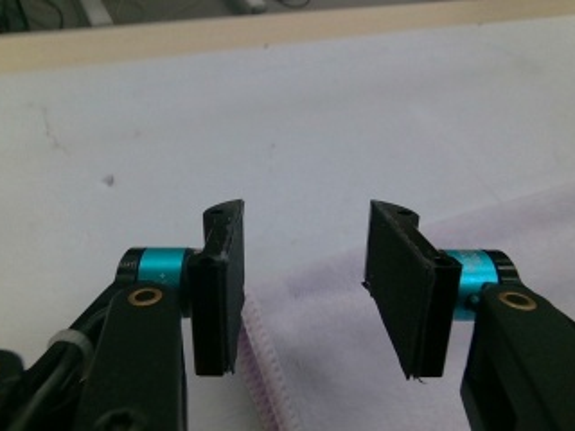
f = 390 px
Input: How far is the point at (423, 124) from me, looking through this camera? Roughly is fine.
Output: 24 centimeters
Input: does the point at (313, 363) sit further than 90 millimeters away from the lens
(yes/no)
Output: yes
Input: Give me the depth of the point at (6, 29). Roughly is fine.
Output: 119 centimeters
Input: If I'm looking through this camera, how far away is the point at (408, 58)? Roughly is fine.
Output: 29 centimeters
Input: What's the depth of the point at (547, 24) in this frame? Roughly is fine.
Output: 37 centimeters
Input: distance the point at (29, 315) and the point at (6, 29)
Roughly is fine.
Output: 147 centimeters
